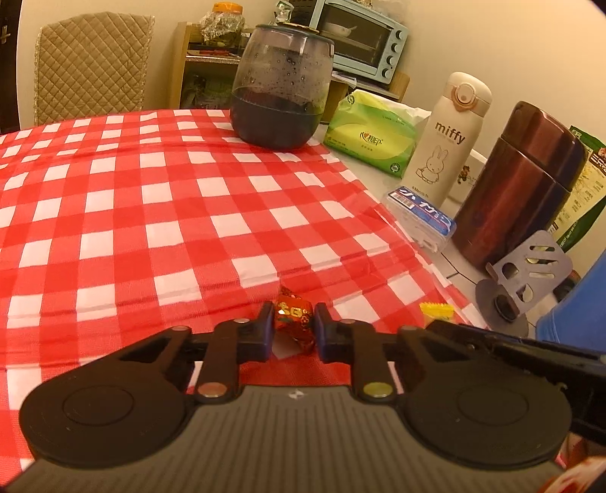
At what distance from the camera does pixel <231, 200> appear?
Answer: It's 250mm away.
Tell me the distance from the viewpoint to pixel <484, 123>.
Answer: I'd say 745mm.
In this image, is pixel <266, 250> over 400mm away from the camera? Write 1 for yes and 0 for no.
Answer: 0
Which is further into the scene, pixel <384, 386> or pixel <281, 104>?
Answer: Pixel <281, 104>.
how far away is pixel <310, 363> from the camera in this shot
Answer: That's 152mm.
